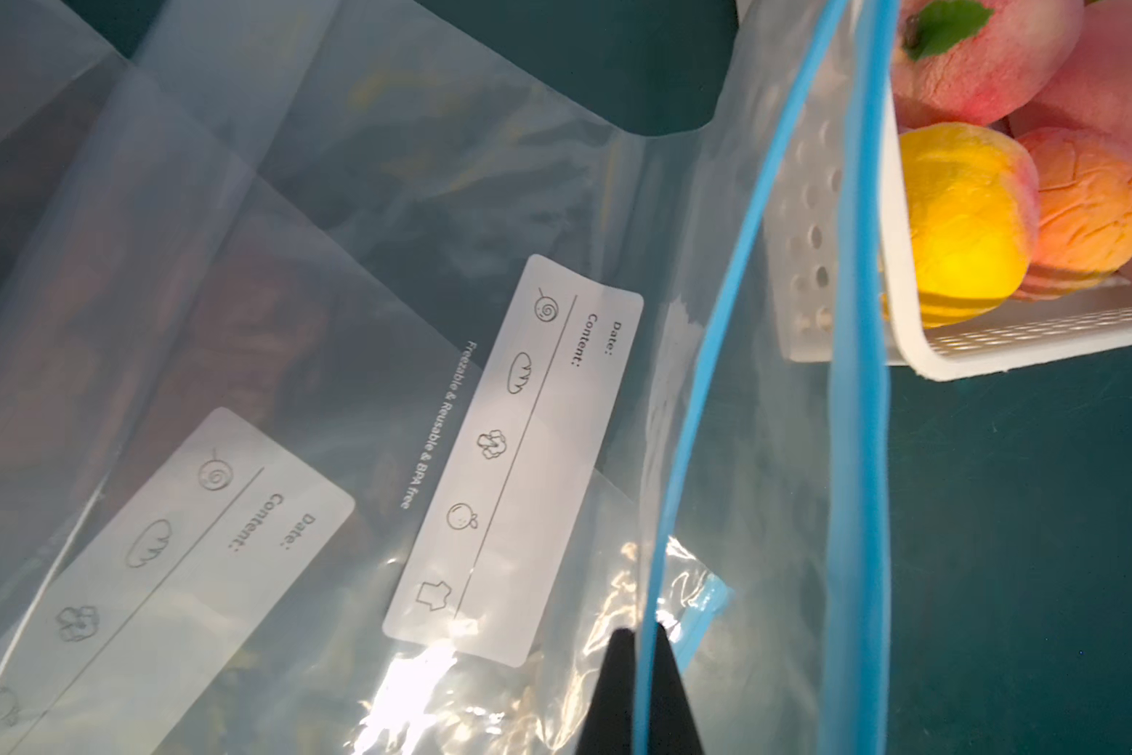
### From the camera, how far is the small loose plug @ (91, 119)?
I'd need a view that shows the small loose plug, and this one doesn't.

### Locate any zip-top bag and estimate the distance from the camera (m).
(477, 200), 0.182 meters

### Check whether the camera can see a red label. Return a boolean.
False

